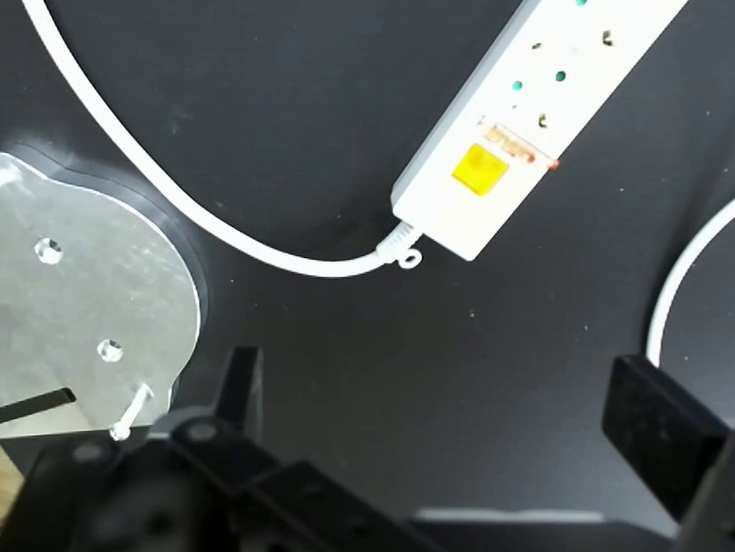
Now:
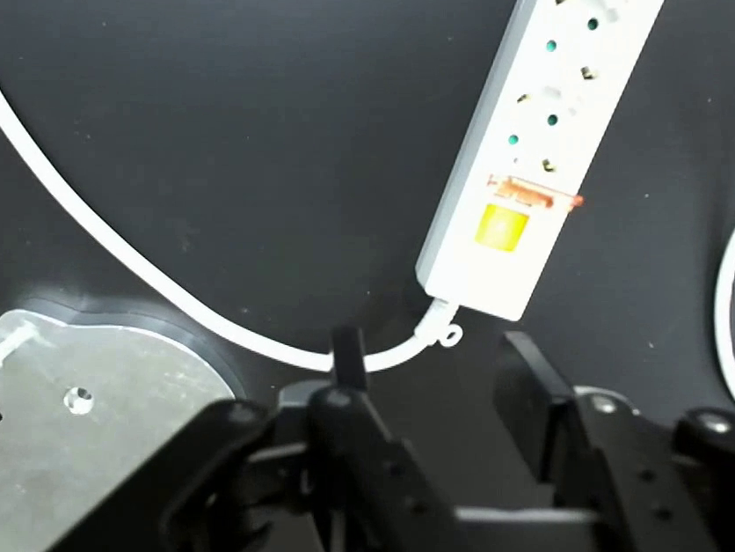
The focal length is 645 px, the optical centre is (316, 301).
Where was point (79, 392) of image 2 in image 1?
[50, 243]
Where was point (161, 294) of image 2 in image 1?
[143, 170]
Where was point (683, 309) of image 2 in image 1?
[624, 303]
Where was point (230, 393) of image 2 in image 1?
[190, 278]
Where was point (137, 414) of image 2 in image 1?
[100, 276]
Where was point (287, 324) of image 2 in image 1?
[256, 227]
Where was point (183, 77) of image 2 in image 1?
out of view
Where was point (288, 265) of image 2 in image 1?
[269, 172]
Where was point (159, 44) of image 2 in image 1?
out of view
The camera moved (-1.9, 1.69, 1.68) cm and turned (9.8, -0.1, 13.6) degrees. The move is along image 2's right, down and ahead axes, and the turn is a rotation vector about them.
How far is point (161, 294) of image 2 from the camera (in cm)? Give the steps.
In image 1: (143, 170)
Lens distortion: small
Without the rotation = (143, 170) rotated by (-9.8, 0.1, -13.6) degrees = (134, 324)
Disparity in y = 324 - 294 = 30 px
Pixels from centre = 324 - 301 = 23 px
Depth = (focal length × move down - pixels from centre × move ahead) / disparity = (645 × 1.69 - 23 × 1.68) / 30 = (1090.05 - 38.64) / 30 = 1051.41 / 30 = 35.0 cm
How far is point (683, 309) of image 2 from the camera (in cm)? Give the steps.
In image 1: (624, 303)
Lens distortion: small
Without the rotation = (624, 303) rotated by (-9.8, 0.1, -13.6) degrees = (632, 340)
Disparity in x = 632 - 683 = -51 px
Pixels from centre = 632 - 316 = 316 px
Depth = (focal length × move right - pixels from centre × move ahead) / disparity = (645 × (-1.9) - 316 × 1.68) / (-51) = (-1225.5 - 530.88) / (-51) = -1756.38 / (-51) = 34.4 cm
